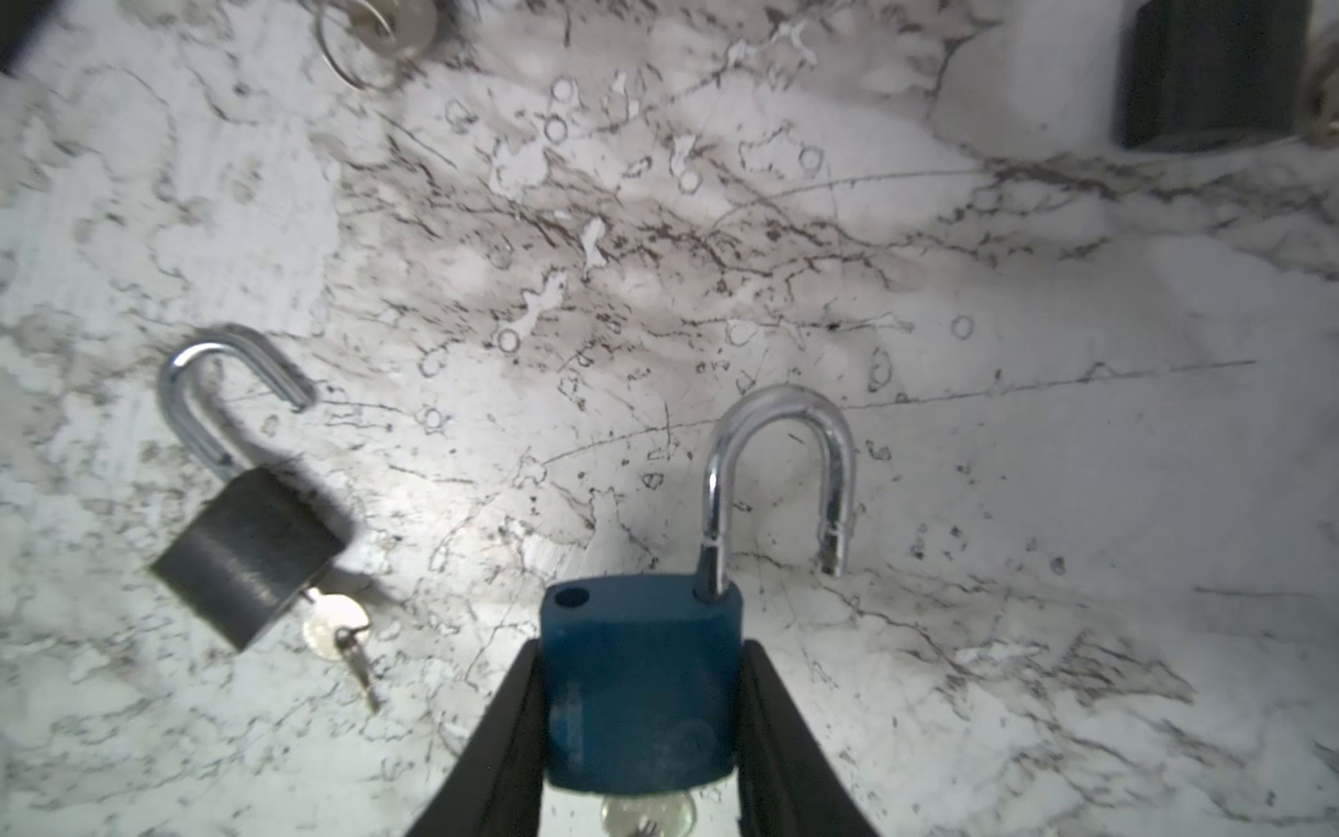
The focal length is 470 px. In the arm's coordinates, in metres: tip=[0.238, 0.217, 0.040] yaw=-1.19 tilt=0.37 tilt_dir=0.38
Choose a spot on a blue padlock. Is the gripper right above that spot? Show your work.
Blue padlock: at (639, 637)
Where the gripper would land: (644, 668)
Offset right in the image ≈ -0.002 m
Offset up in the image ≈ 0.015 m
Image right, in the arm's axes = (cos(yaw), sin(yaw)) = (cos(-1.19), sin(-1.19)) = (0.372, -0.928)
Image up, in the arm's axes = (-sin(yaw), cos(yaw)) = (0.928, 0.372)
Move = offset right · image right + offset up · image up = -0.002 · (0.372, -0.928) + 0.015 · (0.928, 0.372) = (0.013, 0.007) m
Target = tip + move = (0.238, 0.217) + (0.013, 0.007) = (0.251, 0.224) m
Distance to move = √(0.013² + 0.007²) = 0.015 m
Lined up (within 0.02 m)? 0.015 < 0.02, so yes
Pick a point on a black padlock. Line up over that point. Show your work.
Black padlock: at (253, 550)
Where the gripper would land: (644, 668)
Offset right in the image ≈ -0.090 m
Offset up in the image ≈ 0.017 m
Image right, in the arm's axes = (cos(yaw), sin(yaw)) = (cos(-1.19), sin(-1.19)) = (0.372, -0.928)
Image up, in the arm's axes = (-sin(yaw), cos(yaw)) = (0.928, 0.372)
Move = offset right · image right + offset up · image up = -0.090 · (0.372, -0.928) + 0.017 · (0.928, 0.372) = (-0.018, 0.090) m
Target = tip + move = (0.238, 0.217) + (-0.018, 0.090) = (0.220, 0.307) m
Distance to move = √((-0.018)² + 0.090²) = 0.092 m
Already lined up (within 0.02 m)? 0.092 ≥ 0.02, so no
